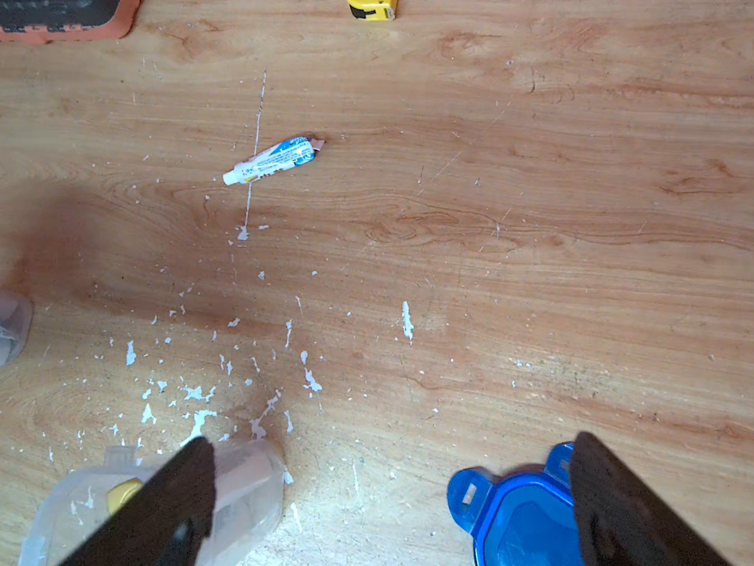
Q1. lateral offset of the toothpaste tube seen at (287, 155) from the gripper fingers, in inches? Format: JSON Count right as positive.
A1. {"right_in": -4.0}

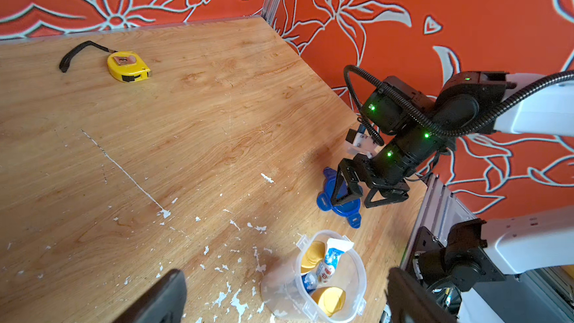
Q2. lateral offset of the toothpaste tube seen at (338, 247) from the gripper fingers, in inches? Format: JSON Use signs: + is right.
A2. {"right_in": 2.3}

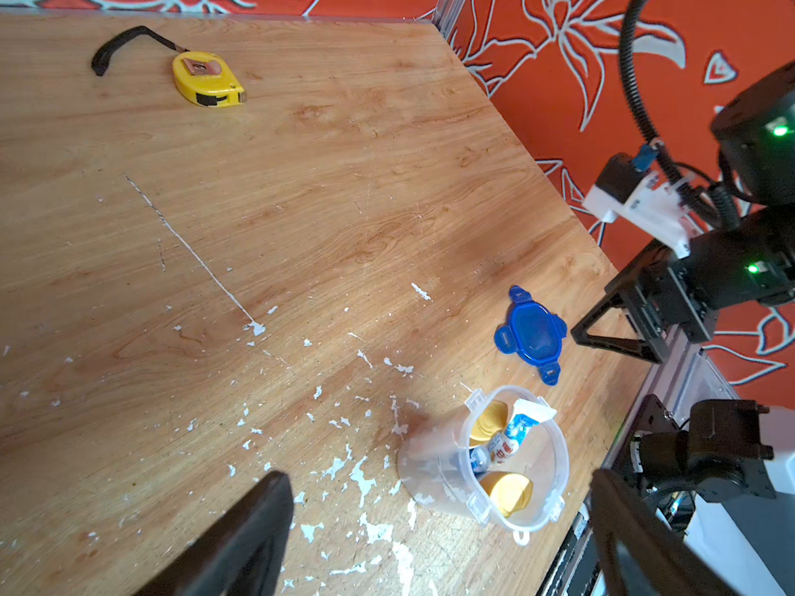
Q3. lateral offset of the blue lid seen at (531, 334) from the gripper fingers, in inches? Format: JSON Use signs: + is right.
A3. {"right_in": 4.7}

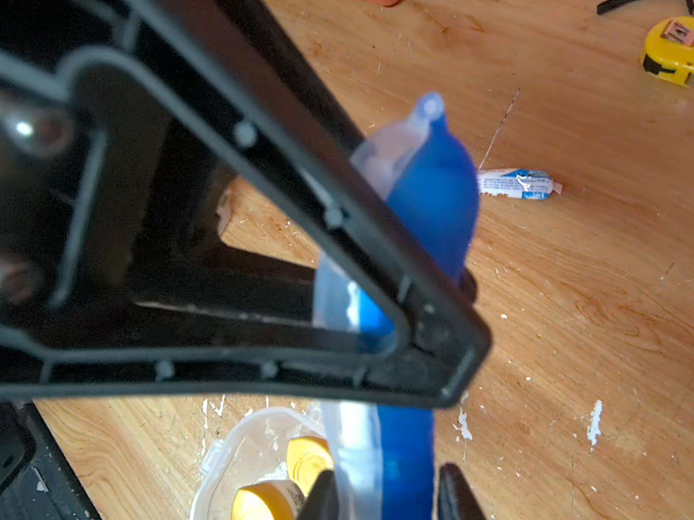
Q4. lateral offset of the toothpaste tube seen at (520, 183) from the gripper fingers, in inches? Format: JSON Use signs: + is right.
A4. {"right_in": 4.3}

